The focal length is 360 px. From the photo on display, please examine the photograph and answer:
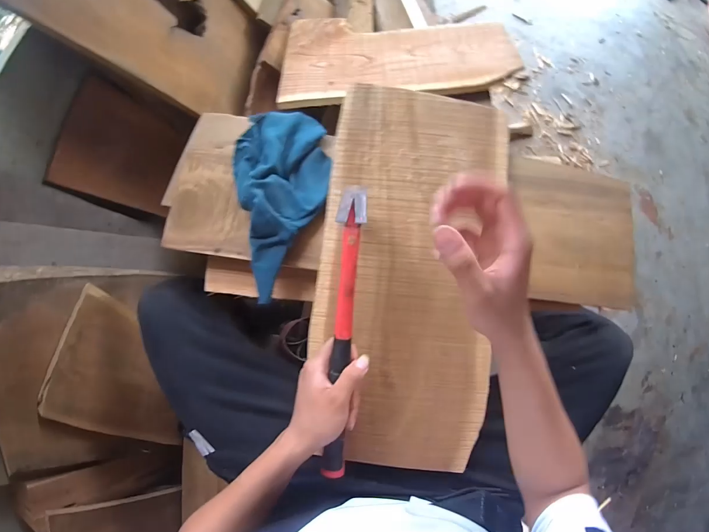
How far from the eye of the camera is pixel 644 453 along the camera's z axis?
745 millimetres

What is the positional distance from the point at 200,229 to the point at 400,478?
17.65 inches

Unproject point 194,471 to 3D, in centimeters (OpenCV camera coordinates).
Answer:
(-39.9, 50.5, 72.0)

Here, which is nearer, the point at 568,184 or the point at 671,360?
the point at 568,184

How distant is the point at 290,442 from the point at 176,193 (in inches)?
16.52

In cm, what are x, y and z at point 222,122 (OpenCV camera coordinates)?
(-22.3, -23.8, 54.1)

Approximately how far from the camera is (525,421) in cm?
29.8

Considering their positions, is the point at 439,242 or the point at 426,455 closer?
the point at 439,242

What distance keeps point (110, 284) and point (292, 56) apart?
621 millimetres

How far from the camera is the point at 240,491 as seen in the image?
322 millimetres

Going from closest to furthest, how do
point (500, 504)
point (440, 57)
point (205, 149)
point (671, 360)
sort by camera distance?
point (500, 504) → point (205, 149) → point (440, 57) → point (671, 360)

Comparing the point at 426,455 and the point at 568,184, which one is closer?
the point at 426,455

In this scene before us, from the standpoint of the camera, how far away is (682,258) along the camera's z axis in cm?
84.6

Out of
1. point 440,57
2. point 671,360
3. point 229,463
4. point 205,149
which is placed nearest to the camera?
point 229,463

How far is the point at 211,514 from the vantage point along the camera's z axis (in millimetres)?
312

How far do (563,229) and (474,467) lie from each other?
0.35 m

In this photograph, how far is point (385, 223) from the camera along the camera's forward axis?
46.1cm

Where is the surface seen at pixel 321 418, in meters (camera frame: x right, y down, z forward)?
(-0.034, 0.153, 0.339)

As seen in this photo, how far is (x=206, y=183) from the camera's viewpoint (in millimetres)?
521

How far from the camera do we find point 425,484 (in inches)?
15.70

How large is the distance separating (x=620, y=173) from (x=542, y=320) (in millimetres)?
773

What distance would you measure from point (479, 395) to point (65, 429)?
0.74 meters

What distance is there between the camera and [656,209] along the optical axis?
895 mm
